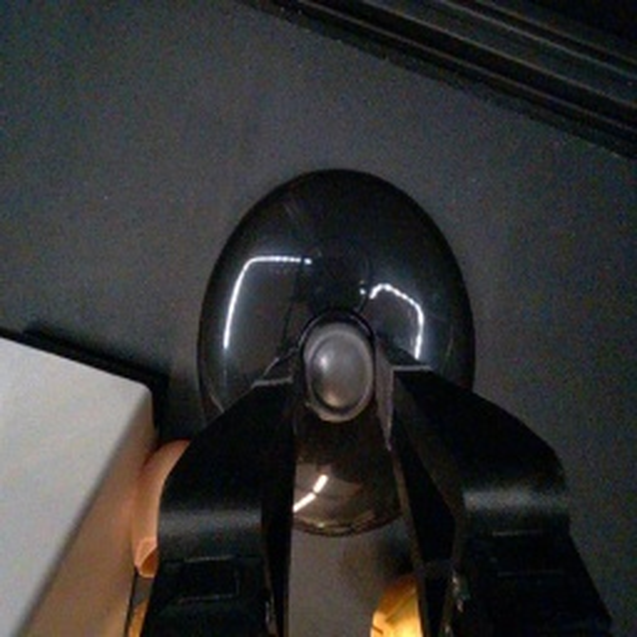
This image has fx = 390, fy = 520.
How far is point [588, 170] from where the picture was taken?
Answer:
approximately 18 centimetres
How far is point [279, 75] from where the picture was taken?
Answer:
approximately 18 centimetres
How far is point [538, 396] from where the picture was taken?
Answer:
approximately 18 centimetres
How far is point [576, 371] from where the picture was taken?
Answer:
approximately 18 centimetres
